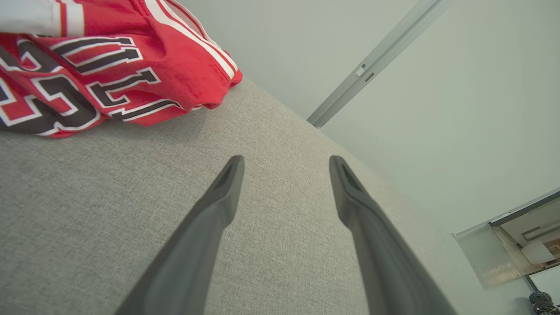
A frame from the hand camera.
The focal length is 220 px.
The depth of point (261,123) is 12.7 in.
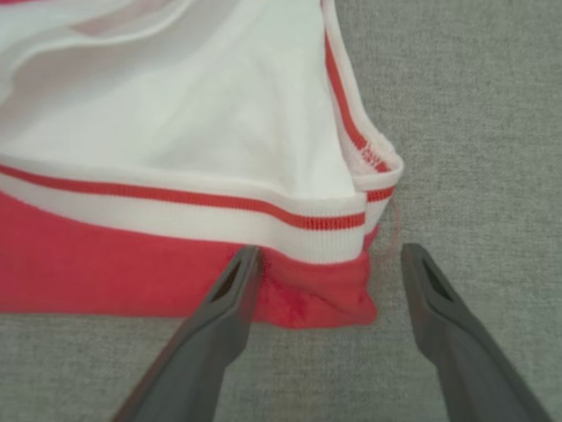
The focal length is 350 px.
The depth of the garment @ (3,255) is 4.3 in.
